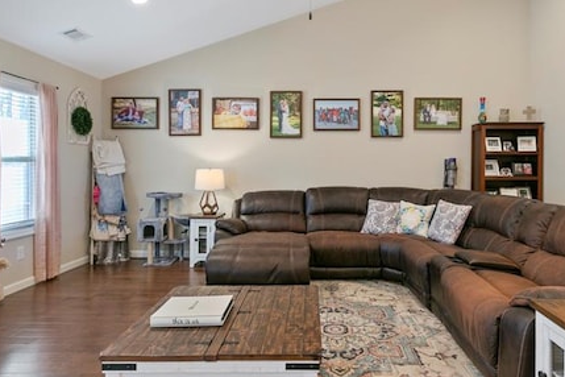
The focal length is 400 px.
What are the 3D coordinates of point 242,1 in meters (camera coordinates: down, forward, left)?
(-2.10, 4.48, 0.43)

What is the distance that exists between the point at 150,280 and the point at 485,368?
11.5 feet

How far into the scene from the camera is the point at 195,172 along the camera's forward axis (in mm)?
5576

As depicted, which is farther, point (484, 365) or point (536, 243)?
point (536, 243)

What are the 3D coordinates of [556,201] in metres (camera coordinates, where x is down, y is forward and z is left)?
(0.15, 4.37, -3.23)

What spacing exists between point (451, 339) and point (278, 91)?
3771 millimetres

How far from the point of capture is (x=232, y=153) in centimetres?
554

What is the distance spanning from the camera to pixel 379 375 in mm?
2350

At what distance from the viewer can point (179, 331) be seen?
2016mm

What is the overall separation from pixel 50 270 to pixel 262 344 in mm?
3823

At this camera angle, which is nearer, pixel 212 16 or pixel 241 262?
pixel 241 262

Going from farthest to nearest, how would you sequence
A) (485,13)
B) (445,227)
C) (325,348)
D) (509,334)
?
(485,13), (445,227), (325,348), (509,334)

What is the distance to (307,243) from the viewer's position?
13.9 ft

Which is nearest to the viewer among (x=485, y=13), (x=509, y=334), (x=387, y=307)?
(x=509, y=334)

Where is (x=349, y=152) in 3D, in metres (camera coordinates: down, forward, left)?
(-0.50, 5.34, -0.93)

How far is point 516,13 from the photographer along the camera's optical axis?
493cm

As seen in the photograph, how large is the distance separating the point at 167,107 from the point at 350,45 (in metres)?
2.64

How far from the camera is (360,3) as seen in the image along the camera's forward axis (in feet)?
17.0

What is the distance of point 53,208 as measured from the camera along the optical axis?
4.75 m

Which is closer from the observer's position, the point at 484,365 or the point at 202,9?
the point at 484,365

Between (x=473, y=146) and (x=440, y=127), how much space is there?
1.66 feet

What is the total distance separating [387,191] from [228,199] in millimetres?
2170

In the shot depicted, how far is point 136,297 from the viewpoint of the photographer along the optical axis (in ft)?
13.1
